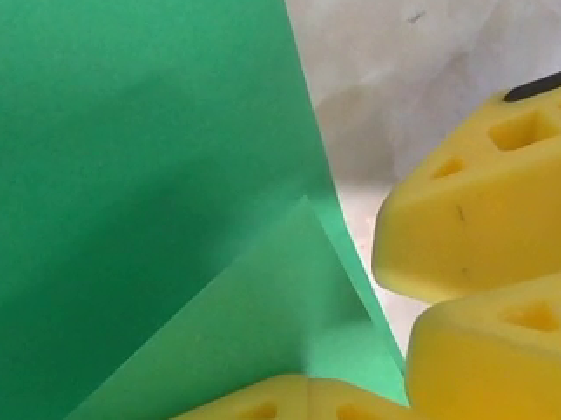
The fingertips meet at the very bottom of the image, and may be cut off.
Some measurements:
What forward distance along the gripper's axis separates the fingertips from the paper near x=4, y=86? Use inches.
0.4 inches
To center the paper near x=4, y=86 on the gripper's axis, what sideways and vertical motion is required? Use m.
0.038 metres to the left and 0.043 metres up
